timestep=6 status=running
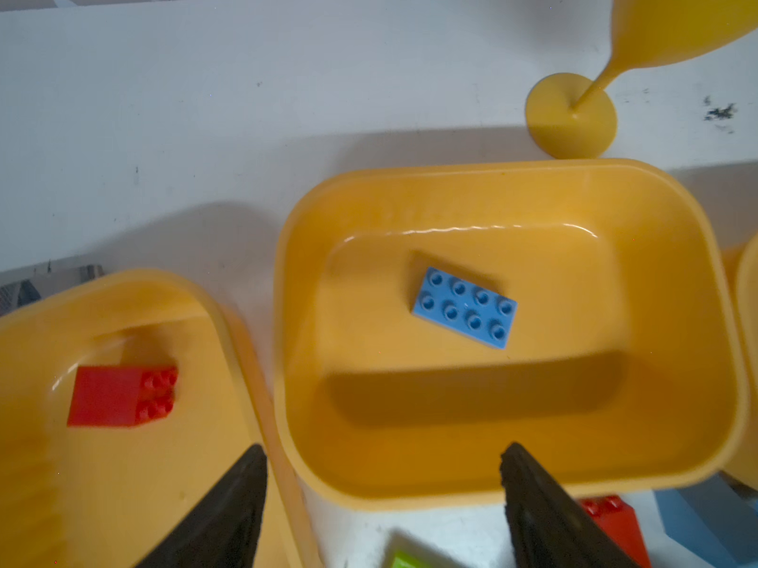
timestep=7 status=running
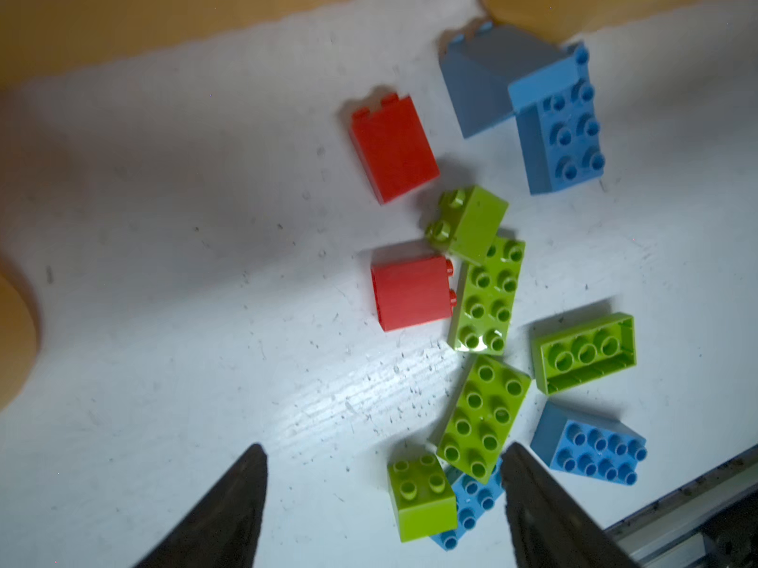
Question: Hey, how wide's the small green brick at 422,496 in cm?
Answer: 3.3 cm

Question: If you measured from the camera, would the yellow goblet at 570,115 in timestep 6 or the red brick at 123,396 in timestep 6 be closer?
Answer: the red brick

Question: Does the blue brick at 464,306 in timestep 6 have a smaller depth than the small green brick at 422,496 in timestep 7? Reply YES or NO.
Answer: NO

